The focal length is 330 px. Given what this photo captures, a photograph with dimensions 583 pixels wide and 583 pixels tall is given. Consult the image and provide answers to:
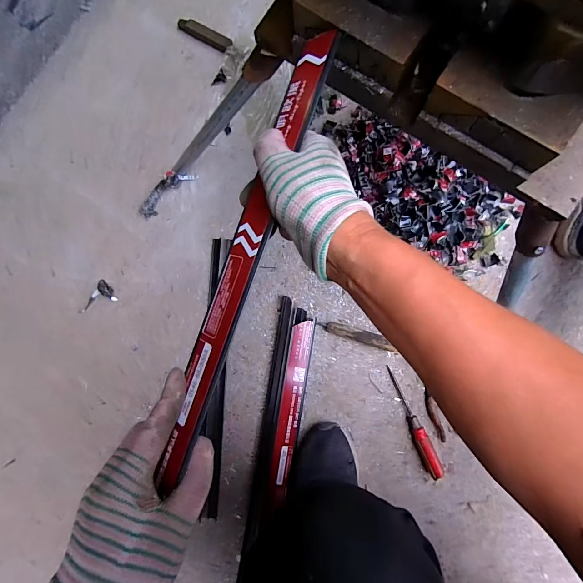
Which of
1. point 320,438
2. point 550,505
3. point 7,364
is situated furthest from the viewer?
point 7,364

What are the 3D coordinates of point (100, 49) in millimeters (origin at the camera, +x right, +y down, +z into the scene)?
(-409, -519, 706)

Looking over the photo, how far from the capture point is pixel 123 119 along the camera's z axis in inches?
26.90

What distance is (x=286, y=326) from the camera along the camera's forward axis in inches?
24.69

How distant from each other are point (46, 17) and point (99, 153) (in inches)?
17.05

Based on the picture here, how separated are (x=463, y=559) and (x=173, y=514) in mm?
593

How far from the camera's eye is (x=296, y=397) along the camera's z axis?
60.6 centimetres

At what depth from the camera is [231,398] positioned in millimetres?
634

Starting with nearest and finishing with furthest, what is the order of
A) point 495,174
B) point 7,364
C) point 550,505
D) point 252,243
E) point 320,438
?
point 550,505 → point 252,243 → point 495,174 → point 320,438 → point 7,364

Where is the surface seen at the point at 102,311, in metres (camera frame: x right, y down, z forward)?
(-0.382, 0.040, 0.666)

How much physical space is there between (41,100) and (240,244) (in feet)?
2.575

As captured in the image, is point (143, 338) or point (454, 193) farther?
point (143, 338)

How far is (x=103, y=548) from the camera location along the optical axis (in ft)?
0.686

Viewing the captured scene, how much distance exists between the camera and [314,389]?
624 mm

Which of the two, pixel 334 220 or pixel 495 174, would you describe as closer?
pixel 334 220

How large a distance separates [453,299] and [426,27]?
0.226m

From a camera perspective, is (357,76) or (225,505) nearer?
(357,76)

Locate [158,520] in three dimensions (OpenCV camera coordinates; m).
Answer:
(-0.092, 0.160, 0.229)

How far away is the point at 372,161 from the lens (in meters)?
0.612

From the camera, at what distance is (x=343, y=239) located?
22.3cm

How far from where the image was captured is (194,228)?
0.675 meters

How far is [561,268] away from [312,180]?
0.605m

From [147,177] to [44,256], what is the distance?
10.53 inches
